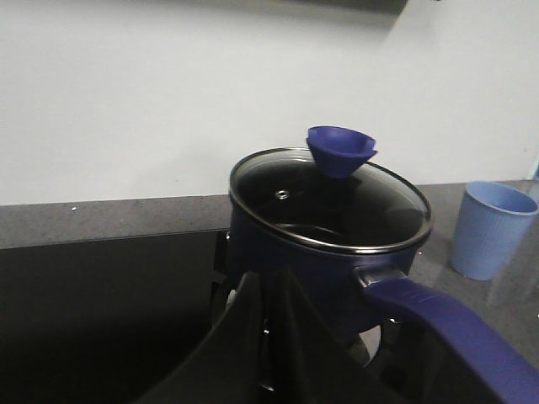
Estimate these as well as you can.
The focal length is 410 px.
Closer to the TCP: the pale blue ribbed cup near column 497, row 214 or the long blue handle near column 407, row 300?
My pick is the long blue handle.

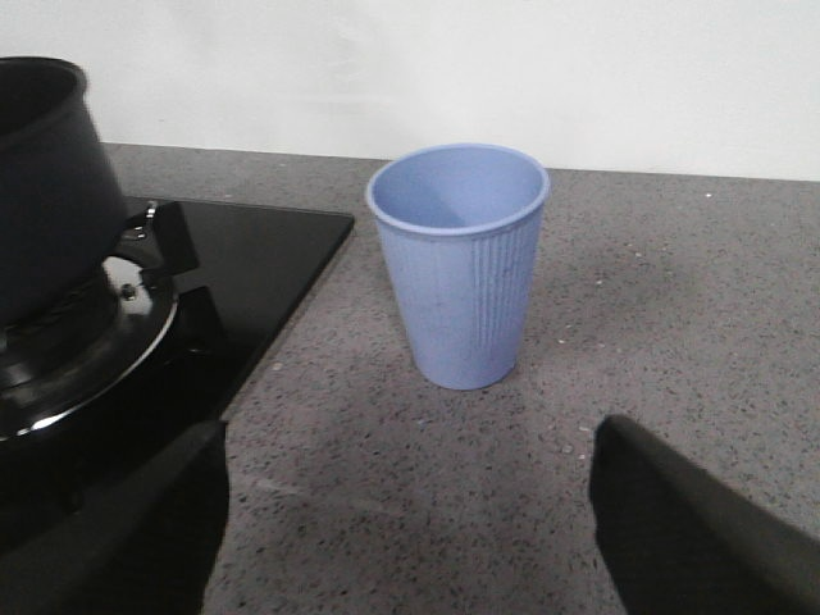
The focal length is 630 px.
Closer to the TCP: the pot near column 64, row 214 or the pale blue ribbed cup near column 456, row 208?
My pick is the pale blue ribbed cup.

